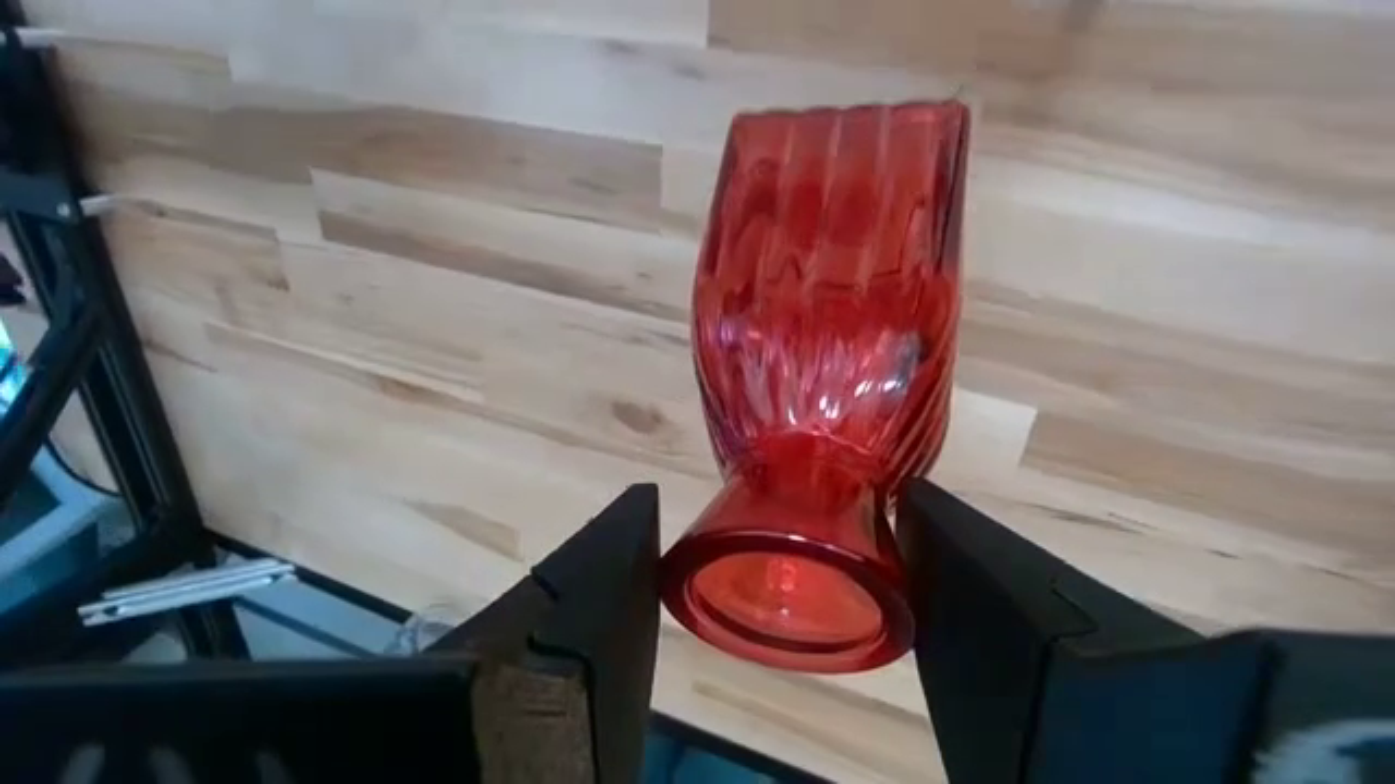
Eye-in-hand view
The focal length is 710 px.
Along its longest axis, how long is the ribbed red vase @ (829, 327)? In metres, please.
0.091 metres

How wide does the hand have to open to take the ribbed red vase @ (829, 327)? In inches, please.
1.6 inches

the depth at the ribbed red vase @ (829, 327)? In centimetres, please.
10.7 centimetres

